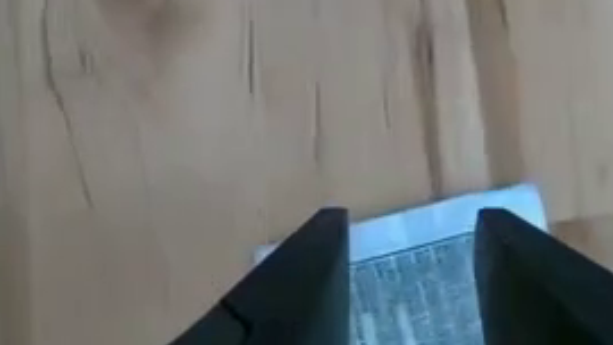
<question>Is it more than 200 millimeters from the camera to the point at (x=359, y=330)? Yes or no?</question>
<answer>No.</answer>
<question>I'd like the distance from the camera to the point at (x=296, y=107). In mm, please. Reply in plain English.</question>
<answer>Depth: 144 millimeters.</answer>
<question>From where the camera stands, is the point at (x=378, y=21) or the point at (x=303, y=289) closer? Reply in plain English.</question>
<answer>The point at (x=303, y=289), by the look of it.</answer>
<question>Please estimate how far the point at (x=246, y=266) lies from the point at (x=139, y=21). In mm, please. Reply in plain English.</question>
<answer>They're about 51 millimeters apart.</answer>
<question>How far away from the viewer does the point at (x=337, y=10) sit? In mm, please. Reply in plain English.</question>
<answer>Approximately 147 millimeters.</answer>
<question>What's the camera depth reading for the point at (x=139, y=21)? In mm, please. Reply in plain English.</question>
<answer>Approximately 141 millimeters.</answer>
